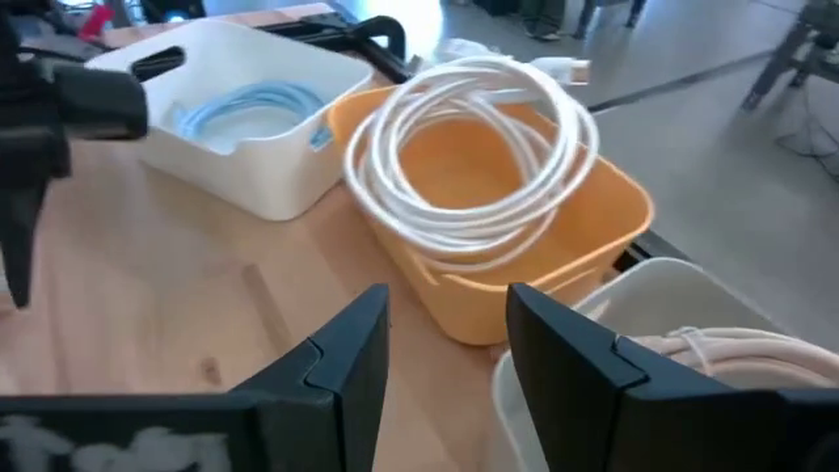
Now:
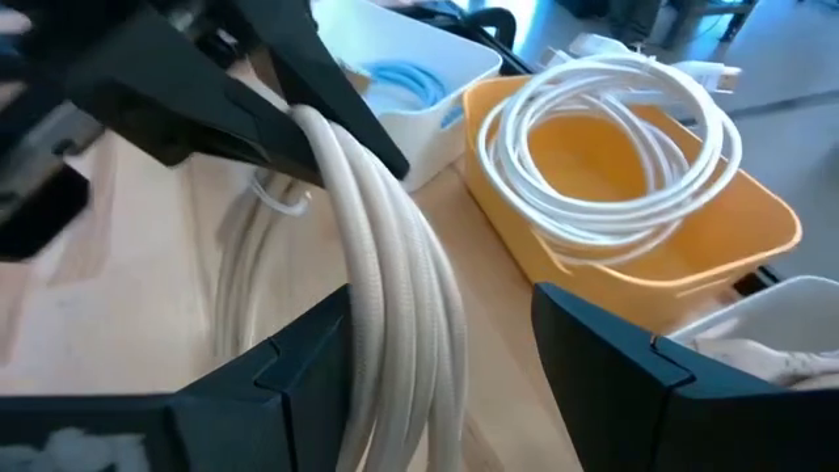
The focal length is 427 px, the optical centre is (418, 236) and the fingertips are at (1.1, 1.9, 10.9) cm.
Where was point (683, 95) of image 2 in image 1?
[539, 90]
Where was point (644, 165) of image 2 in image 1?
[517, 163]
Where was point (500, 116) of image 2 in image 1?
[367, 130]
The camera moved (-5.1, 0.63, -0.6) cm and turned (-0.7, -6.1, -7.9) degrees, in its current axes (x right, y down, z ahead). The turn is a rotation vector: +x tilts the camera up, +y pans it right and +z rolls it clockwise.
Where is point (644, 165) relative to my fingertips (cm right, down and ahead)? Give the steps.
In image 1: (517, 163)
Lens distortion: small
Corrected for the turn = (517, 163) rotated by (0.7, 6.1, 7.9) degrees = (576, 173)
Shift in x = 576 - 644 = -68 px
Pixels from centre = 576 - 418 = 158 px
Depth = (focal length * move right - pixels from centre * move ahead) / shift = (427 * (-5.1) - 158 * (-0.6)) / (-68) = (-2177.7 - (-94.8)) / (-68) = -2082.9 / (-68) = 30.6 cm
Right of the camera ~ 16.3 cm
Down from the camera ~ -5.1 cm
Offset = (right, down, depth) - fingertips = (16.3, -5.1, 30.6) - (1.1, 1.9, 10.9) = (15.2, -7.0, 19.7) cm
Between the fingers? no
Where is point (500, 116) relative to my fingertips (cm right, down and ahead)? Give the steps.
In image 1: (367, 130)
Lens distortion: small
Corrected for the turn = (367, 130) rotated by (0.7, 6.1, 7.9) degrees = (428, 122)
Shift in x = 428 - 500 = -72 px
Pixels from centre = 428 - 418 = 10 px
Depth = (focal length * move right - pixels from centre * move ahead) / shift = (427 * (-5.1) - 10 * (-0.6)) / (-72) = (-2177.7 - (-6)) / (-72) = -2171.7 / (-72) = 30.2 cm
Right of the camera = (x - centre x) * depth / focal length = (500 - 418) * 30.2 / 427 = 5.8 cm
Down from the camera = (y - centre y) * depth / focal length = (116 - 236) * 30.2 / 427 = -8.5 cm
Offset = (right, down, depth) - fingertips = (5.8, -8.5, 30.2) - (1.1, 1.9, 10.9) = (4.7, -10.4, 19.3) cm
Between the fingers? no
